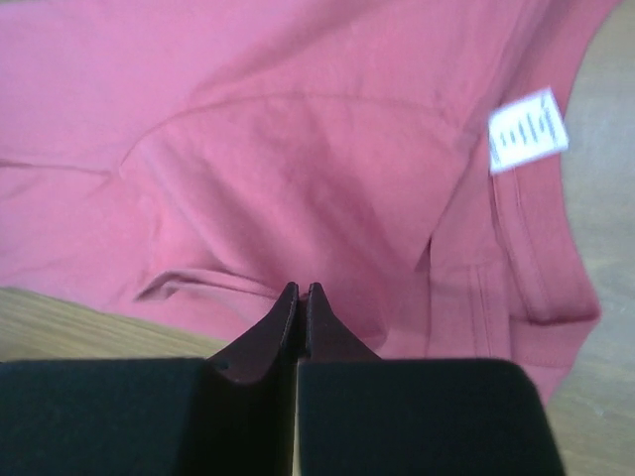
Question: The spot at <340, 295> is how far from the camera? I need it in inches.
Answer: ~8.3 in.

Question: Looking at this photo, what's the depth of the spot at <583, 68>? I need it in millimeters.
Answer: ~168 mm.

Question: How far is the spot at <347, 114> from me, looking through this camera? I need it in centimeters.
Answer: ~21.4 cm.

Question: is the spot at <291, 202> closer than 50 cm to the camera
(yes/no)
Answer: Yes.

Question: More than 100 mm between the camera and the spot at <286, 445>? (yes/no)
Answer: No.

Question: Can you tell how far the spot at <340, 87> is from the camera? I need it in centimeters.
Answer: ~21.5 cm.

